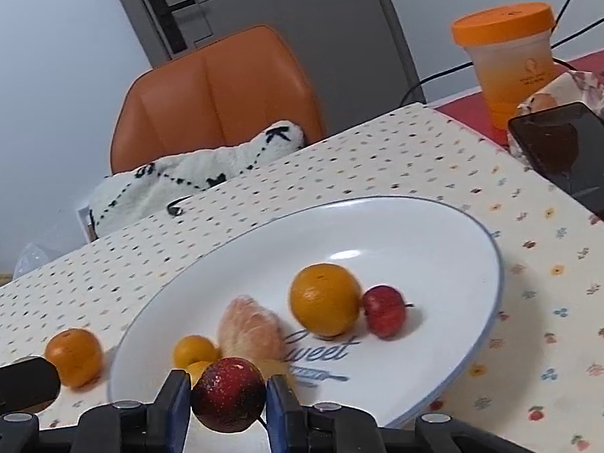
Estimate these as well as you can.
Tell me if the orange at x=324, y=293 is wider than 0.015 meters.
1) Yes 2) No

1

Which object, the dark red fruit at x=230, y=390 or the white plate at x=421, y=248, has more distance to the camera?
1) the dark red fruit 2) the white plate

2

